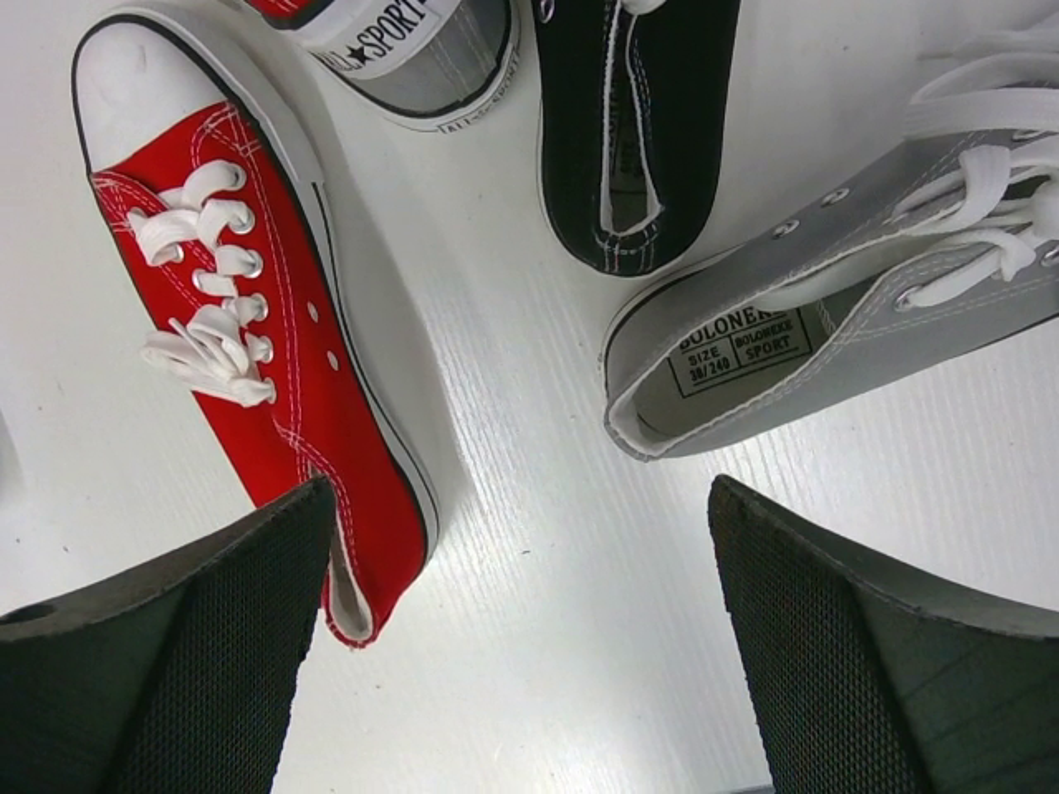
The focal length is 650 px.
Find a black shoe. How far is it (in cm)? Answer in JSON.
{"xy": [626, 215], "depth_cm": 19.8}
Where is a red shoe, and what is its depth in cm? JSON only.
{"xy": [204, 169], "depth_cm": 22.6}
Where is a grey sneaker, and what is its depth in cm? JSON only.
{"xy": [917, 265], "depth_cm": 17.3}
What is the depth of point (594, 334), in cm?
26.7
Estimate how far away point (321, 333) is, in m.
0.241
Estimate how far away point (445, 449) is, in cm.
28.8
